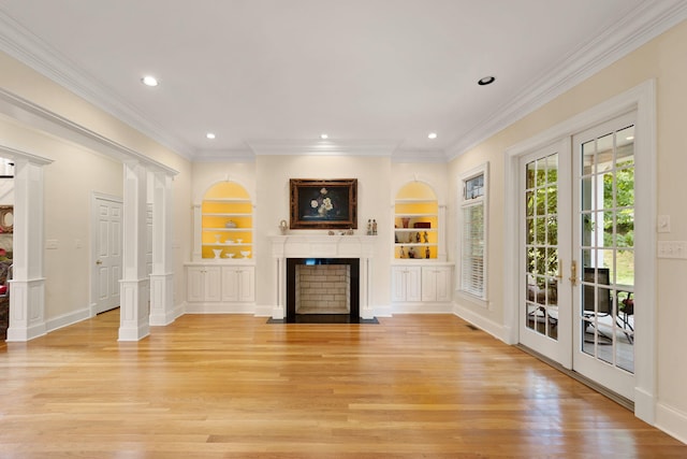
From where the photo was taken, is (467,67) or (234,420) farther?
(467,67)

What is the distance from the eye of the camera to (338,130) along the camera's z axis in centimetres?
512

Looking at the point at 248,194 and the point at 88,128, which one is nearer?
the point at 88,128

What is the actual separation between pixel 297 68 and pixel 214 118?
188 cm

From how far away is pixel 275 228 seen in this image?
19.2ft

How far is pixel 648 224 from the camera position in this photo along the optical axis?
97.0 inches

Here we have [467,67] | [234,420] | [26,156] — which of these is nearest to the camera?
[234,420]

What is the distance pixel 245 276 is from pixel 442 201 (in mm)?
3782

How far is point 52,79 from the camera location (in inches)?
123

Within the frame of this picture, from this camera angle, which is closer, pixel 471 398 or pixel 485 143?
pixel 471 398

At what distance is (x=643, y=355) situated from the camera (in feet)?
8.18

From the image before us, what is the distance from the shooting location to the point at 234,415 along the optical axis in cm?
260

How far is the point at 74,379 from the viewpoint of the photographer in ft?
10.6

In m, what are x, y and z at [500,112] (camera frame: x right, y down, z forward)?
(1.95, -1.45, 4.32)

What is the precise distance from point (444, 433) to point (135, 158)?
183 inches

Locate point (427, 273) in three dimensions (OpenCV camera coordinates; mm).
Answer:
(1487, 777, 6152)

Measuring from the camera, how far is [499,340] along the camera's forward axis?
446 centimetres

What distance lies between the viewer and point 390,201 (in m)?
5.97

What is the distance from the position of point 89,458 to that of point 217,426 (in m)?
0.73

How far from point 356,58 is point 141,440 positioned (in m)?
3.33

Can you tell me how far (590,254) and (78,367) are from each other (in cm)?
509

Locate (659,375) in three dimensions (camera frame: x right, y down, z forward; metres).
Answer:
(2.17, 1.00, 2.39)

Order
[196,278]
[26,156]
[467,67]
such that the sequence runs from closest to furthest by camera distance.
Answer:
1. [467,67]
2. [26,156]
3. [196,278]
